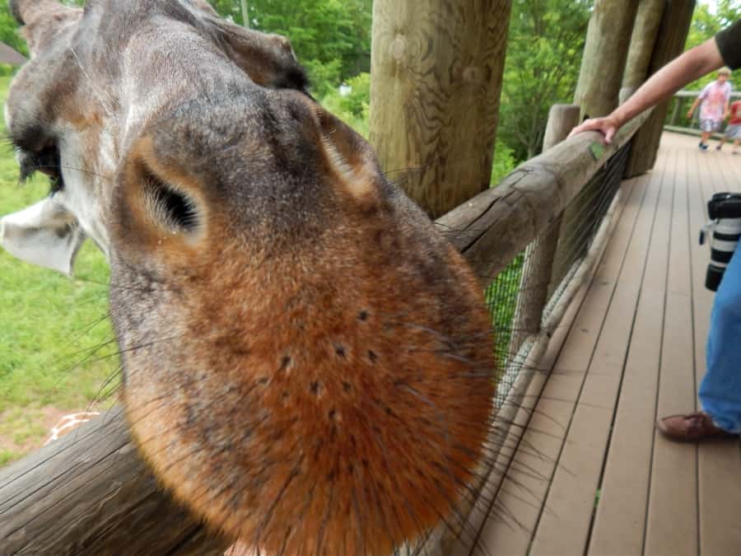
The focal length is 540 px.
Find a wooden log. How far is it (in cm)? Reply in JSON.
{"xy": [542, 245], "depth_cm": 183.6}
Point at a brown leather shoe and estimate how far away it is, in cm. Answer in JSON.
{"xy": [691, 427], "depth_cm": 161.7}
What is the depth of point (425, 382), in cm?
53.5
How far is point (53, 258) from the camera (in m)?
1.226
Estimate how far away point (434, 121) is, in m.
1.017
